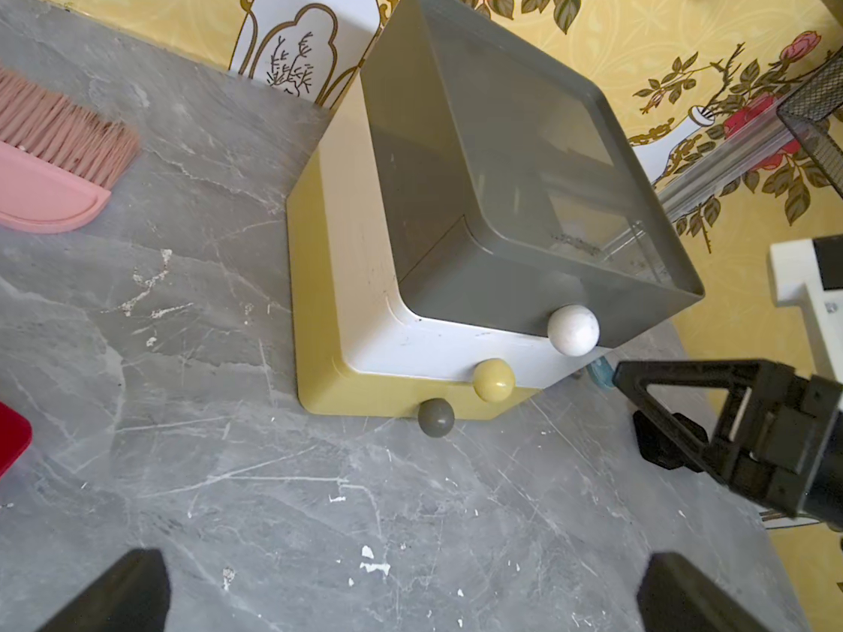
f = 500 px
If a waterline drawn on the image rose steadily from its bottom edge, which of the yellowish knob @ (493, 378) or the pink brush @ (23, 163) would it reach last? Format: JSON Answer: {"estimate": "the pink brush"}
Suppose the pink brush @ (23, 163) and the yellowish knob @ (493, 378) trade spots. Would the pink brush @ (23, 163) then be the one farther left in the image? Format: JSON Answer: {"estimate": "no"}
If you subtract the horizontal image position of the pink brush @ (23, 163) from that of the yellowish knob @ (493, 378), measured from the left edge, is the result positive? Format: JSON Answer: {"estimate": "yes"}
